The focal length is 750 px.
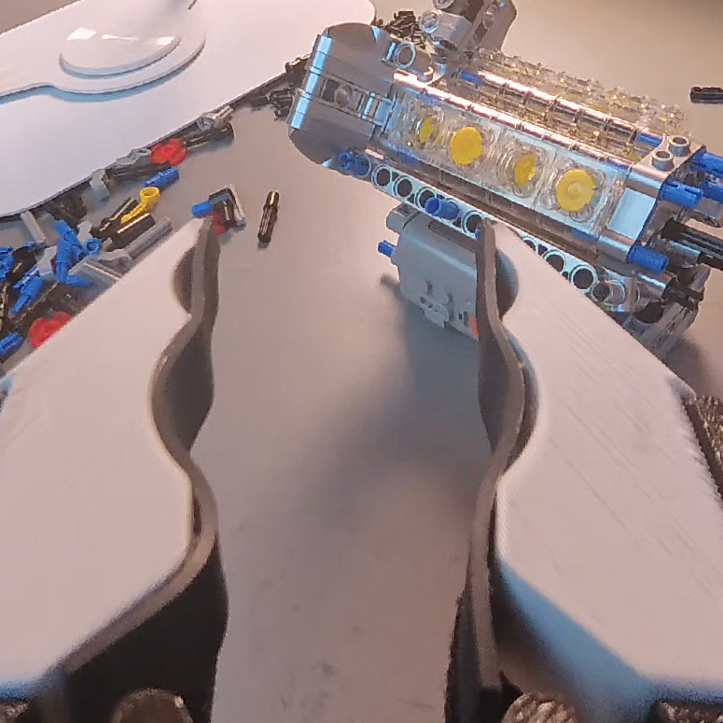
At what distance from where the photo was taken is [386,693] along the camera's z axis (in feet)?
0.574

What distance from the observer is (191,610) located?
7.3 centimetres

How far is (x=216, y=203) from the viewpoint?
0.926 ft

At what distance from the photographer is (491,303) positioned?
0.122 metres

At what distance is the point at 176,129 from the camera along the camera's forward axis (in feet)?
1.067
